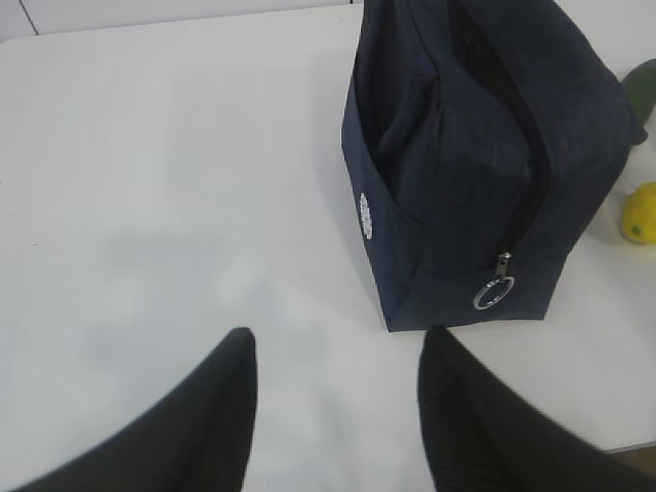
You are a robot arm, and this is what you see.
The Euclidean distance from the bag at (472, 154) to the spot at pixel (409, 237) measures 6.3 centimeters.
Relative to the camera, the bag at (472, 154) sits at a depth of 24.6 centimeters.
Along the camera's viewing axis, the spot at pixel (409, 237) is 28.8 centimeters out.
From where the picture was taken, the spot at pixel (527, 467) is about 6.6 centimeters away.
The depth of the spot at pixel (397, 458) is 31.8 centimeters.
The spot at pixel (370, 60) lies at roughly 34.3 centimeters from the camera.
The z-distance from the camera to the spot at pixel (620, 366) is 35.3 centimeters.
